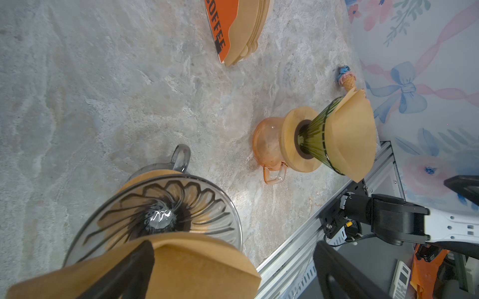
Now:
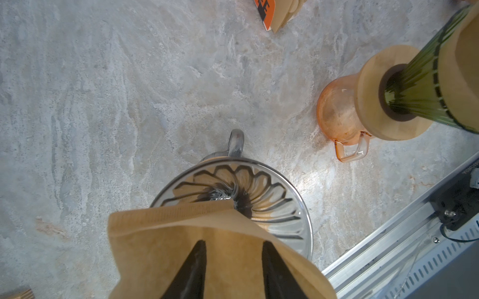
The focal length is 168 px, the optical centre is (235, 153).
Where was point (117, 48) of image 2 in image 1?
[45, 23]
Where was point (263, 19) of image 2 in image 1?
[218, 53]
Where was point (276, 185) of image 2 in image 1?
[218, 200]
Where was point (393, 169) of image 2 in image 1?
[299, 192]
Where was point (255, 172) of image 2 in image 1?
[202, 188]
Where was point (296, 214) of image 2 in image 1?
[232, 225]
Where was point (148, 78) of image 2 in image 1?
[84, 68]
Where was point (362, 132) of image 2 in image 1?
[282, 162]
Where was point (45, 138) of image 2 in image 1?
out of view
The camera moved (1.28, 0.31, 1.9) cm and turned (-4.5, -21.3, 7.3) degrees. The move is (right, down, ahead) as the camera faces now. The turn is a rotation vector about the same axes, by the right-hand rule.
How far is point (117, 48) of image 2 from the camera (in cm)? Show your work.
In image 1: (45, 23)
Lens distortion: small, but non-square pixels can throw off triangulation
Estimated depth: about 25.9 cm
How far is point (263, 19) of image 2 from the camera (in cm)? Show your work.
In image 1: (218, 53)
Lens distortion: small, but non-square pixels can throw off triangulation
Estimated depth: about 27.1 cm
